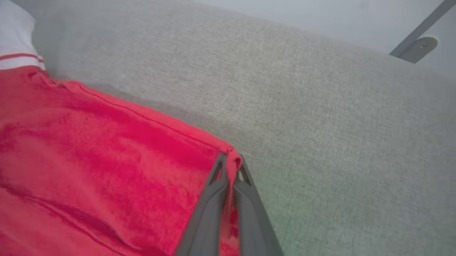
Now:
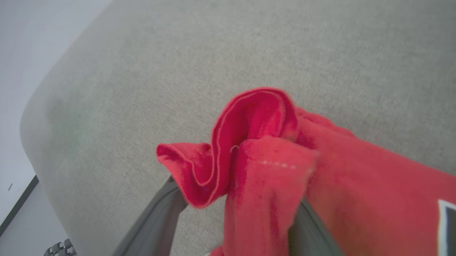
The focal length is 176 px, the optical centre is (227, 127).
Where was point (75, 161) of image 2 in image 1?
out of view
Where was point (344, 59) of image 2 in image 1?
[130, 84]
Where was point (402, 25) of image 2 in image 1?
[186, 49]
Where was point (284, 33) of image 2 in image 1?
[90, 56]
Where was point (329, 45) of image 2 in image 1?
[122, 70]
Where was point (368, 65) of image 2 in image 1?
[147, 89]
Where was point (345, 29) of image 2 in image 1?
[140, 53]
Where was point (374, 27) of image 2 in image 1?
[163, 51]
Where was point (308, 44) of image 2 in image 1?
[106, 69]
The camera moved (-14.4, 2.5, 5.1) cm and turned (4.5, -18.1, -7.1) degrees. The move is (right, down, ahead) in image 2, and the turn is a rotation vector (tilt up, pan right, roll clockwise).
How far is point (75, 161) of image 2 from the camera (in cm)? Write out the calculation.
Same point in image 1: out of view, so can't triangulate
Depth by eye ≈ 24.0 cm
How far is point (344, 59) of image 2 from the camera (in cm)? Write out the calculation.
Same point in image 1: (130, 84)
Lens distortion: small
Without the rotation = (130, 84) rotated by (-4.5, 18.1, 7.1) degrees = (199, 95)
Shift in x = 199 - 344 = -145 px
Pixels from centre = 199 - 227 = -28 px
Depth = (focal length · move right - pixels from centre · move ahead) / shift = (176 · (-14.4) - (-28) · 5.1) / (-145) = (-2534.4 - (-142.8)) / (-145) = -2391.6 / (-145) = 16.5 cm
